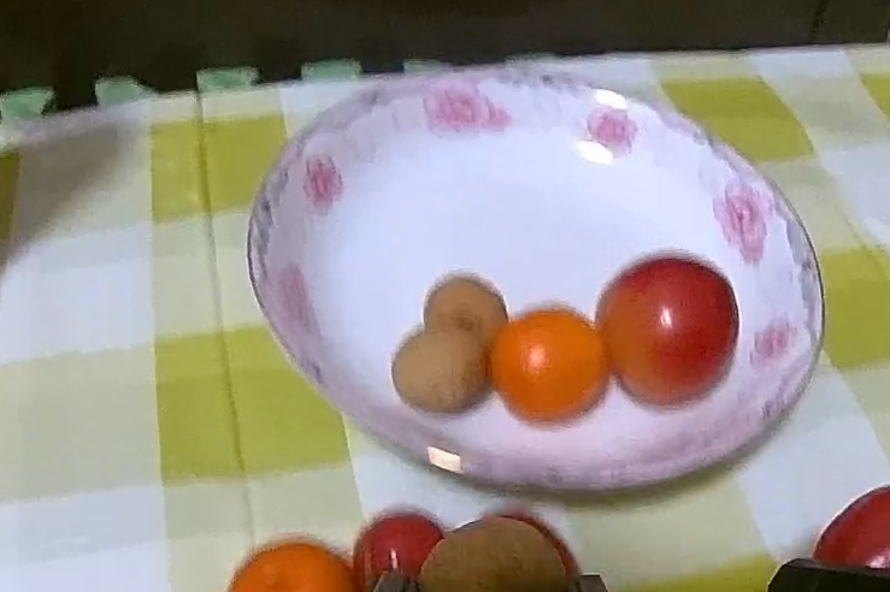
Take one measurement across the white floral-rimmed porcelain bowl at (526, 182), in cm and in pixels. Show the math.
Actual size: about 17.7 cm
Edges: (260, 189), (810, 377)
Size in the image = sqrt((810 - 260)^2 + (377 - 189)^2) = 581 px
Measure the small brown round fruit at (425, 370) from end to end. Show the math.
Actual size: about 2.6 cm
Edges: (392, 370), (487, 370)
Size in the image = 487 - 392 = 95 px
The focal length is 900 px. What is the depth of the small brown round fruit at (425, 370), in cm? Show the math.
Distance from the camera = focal length * actual size / size in the image = 900 * 2.6 / 95 = 24.6 cm
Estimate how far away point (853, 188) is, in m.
0.361
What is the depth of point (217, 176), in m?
0.323
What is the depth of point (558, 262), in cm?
30.6
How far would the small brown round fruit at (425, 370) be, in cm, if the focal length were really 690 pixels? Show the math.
Distance from the camera = focal length * actual size / size in the image = 690 * 2.6 / 95 = 18.9 cm
